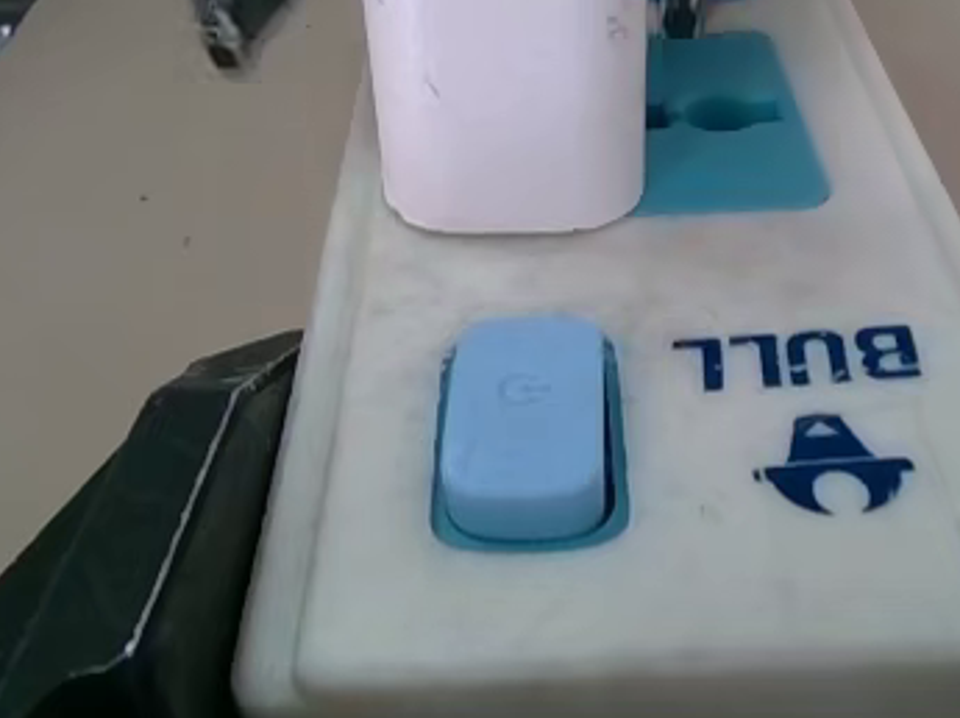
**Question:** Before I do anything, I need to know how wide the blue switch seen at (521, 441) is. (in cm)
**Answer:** 1.1 cm

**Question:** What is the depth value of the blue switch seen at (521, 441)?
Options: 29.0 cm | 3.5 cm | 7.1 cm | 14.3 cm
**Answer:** 7.1 cm

